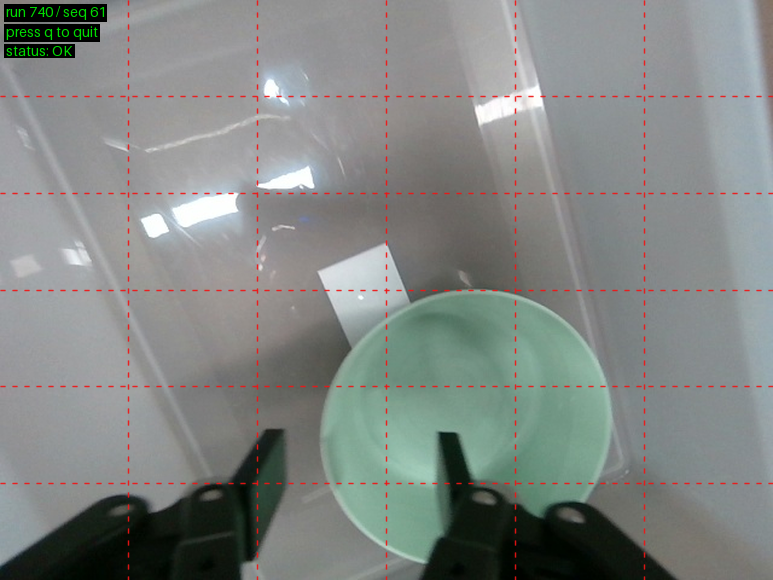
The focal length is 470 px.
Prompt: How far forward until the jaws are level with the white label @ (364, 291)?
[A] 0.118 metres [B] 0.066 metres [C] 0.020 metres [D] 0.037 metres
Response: [B] 0.066 metres

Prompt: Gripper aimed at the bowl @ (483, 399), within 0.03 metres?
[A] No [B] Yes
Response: [A] No

